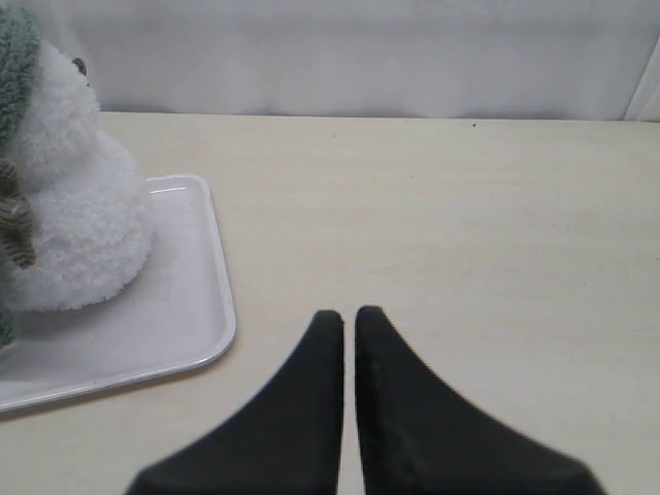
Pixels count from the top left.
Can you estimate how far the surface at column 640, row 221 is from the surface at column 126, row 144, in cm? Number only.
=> 56.5
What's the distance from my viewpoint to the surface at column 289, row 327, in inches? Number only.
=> 14.6
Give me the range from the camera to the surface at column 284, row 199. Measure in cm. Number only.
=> 51.6
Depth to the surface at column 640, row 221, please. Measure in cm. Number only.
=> 48.7
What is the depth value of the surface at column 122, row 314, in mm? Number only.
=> 383
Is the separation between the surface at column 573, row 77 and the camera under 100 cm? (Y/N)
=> Y.
